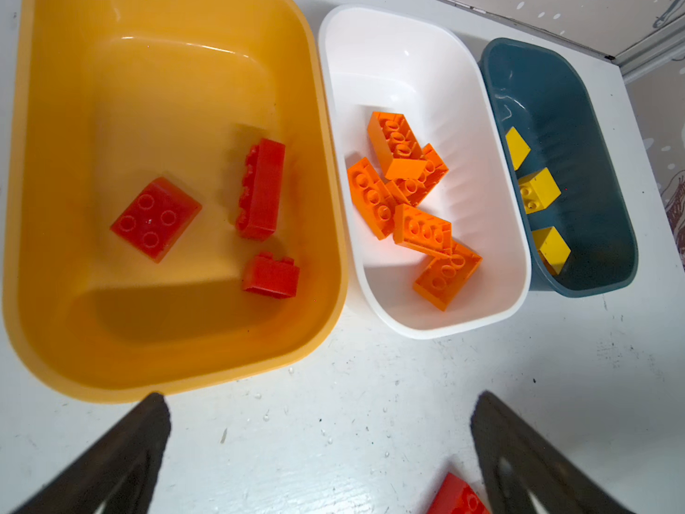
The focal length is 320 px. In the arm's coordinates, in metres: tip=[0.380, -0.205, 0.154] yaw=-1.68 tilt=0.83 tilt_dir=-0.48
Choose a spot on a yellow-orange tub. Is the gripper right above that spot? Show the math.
Yellow-orange tub: pixel (162, 99)
Where the gripper would land: (259, 376)
Offset right in the image: about -0.070 m
Offset up in the image: about 0.177 m
Image right, in the arm's axes = (cos(yaw), sin(yaw)) = (cos(-1.68), sin(-1.68)) = (-0.109, -0.994)
Image up, in the arm's axes = (-sin(yaw), cos(yaw)) = (0.994, -0.109)
Move = offset right * image right + offset up * image up = -0.070 * (-0.109, -0.994) + 0.177 * (0.994, -0.109) = (0.184, 0.050) m
Goal = tip + move = (0.380, -0.205) + (0.184, 0.050) = (0.564, -0.155) m
Length of the move = sqrt(0.184^2 + 0.050^2) = 0.191 m
Lined up (within 0.02 m)? 0.191 >= 0.02, so no
